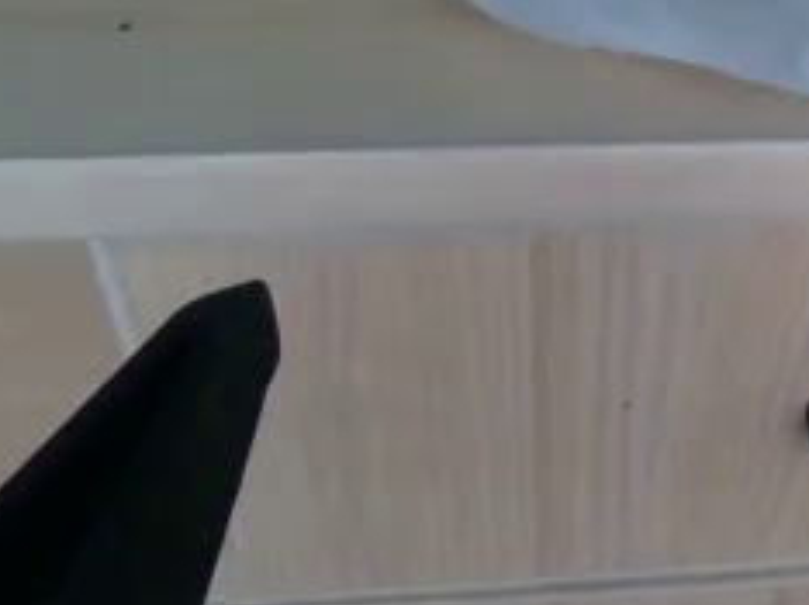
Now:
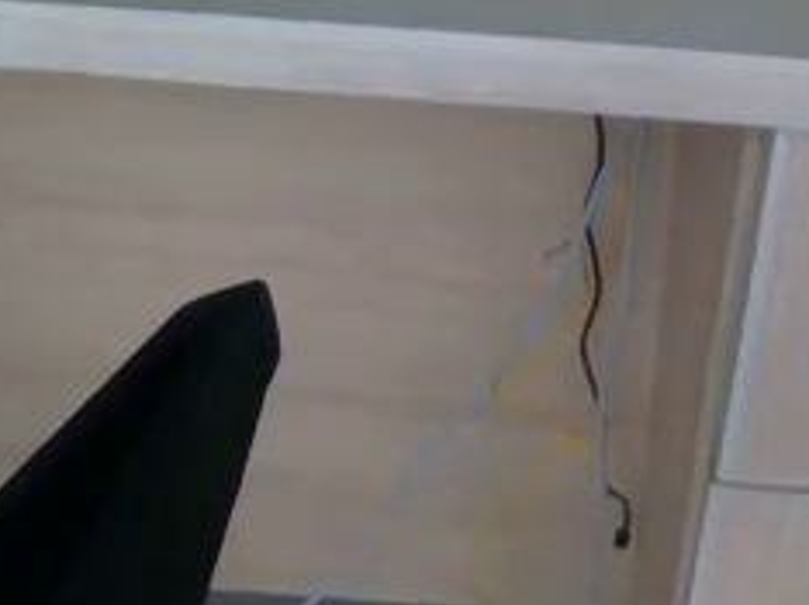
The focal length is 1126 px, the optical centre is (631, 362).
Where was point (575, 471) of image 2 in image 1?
hidden
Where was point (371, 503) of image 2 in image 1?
hidden
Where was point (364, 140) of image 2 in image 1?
hidden
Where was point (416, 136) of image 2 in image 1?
hidden
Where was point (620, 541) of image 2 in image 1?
hidden
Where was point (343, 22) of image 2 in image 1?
out of view
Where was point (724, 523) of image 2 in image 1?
out of view
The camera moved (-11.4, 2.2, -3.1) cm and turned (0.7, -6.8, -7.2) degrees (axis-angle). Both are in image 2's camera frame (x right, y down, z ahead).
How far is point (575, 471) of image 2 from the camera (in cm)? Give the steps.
Match in image 1: hidden, so can't triangulate
Depth by eye ≈ 103.4 cm
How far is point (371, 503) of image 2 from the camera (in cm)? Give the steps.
Match in image 1: hidden, so can't triangulate
Depth by eye ≈ 106.8 cm
